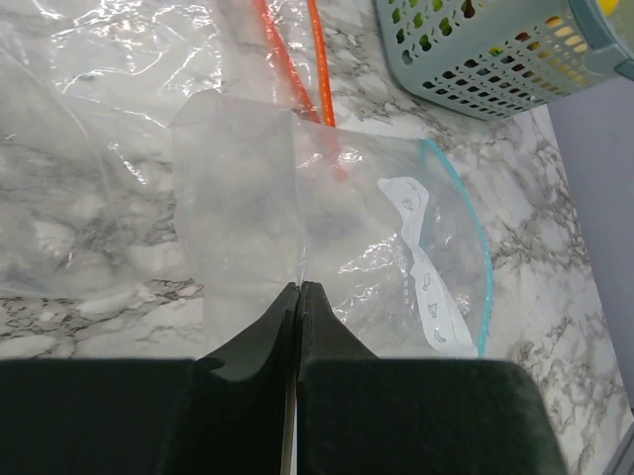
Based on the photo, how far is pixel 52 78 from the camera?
199 mm

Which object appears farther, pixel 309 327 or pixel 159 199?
pixel 159 199

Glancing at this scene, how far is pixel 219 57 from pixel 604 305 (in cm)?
74.7

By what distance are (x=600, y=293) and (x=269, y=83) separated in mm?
698

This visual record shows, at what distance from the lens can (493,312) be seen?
43.0 centimetres

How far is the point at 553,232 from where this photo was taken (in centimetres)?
59.3

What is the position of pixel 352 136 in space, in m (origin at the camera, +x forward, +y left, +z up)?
(0.333, -0.027, 0.092)

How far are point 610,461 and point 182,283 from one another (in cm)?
65.7

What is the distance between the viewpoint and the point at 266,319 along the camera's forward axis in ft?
0.34

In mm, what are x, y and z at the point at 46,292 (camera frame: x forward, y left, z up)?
(179, 128, -23)

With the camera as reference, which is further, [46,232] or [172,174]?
[172,174]

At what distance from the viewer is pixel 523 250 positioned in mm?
512

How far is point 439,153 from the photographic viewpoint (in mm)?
420

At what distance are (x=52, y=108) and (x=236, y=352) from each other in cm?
19.0

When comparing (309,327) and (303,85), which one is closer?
(309,327)

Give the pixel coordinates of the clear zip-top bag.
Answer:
(337,237)

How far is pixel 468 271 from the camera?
410 mm

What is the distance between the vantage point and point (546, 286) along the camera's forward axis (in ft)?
1.75
